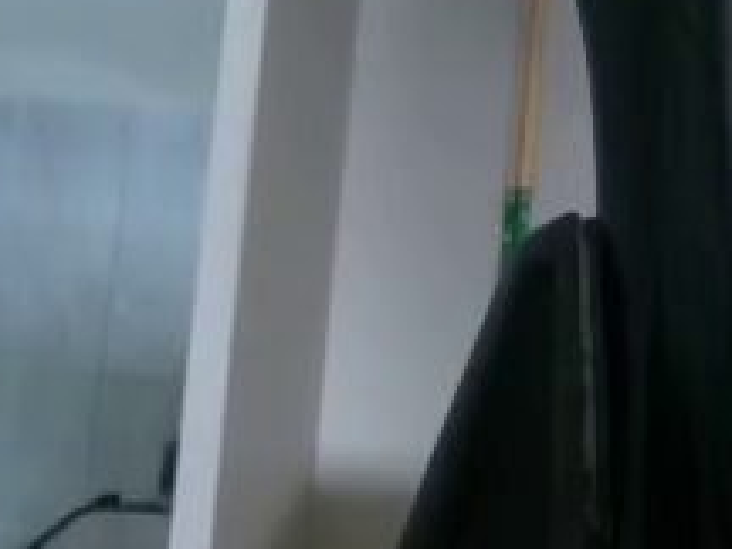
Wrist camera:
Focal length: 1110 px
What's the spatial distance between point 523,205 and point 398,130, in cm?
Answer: They're about 7.5 cm apart.
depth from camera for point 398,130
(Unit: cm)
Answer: That's 57.1 cm.
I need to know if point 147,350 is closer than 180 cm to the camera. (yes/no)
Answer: yes
